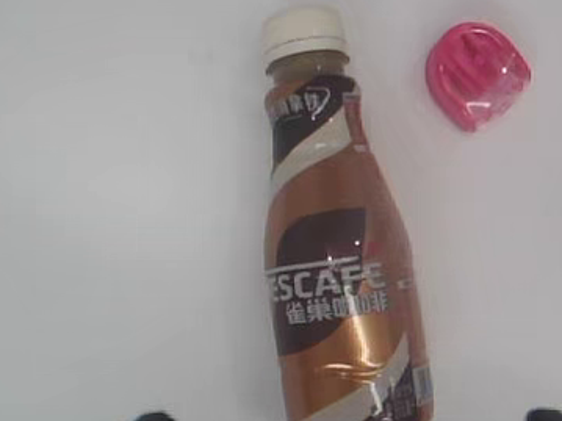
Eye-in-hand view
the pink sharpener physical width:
0.041 meters
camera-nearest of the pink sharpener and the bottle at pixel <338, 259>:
the bottle
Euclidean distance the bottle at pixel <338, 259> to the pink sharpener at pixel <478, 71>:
0.109 meters
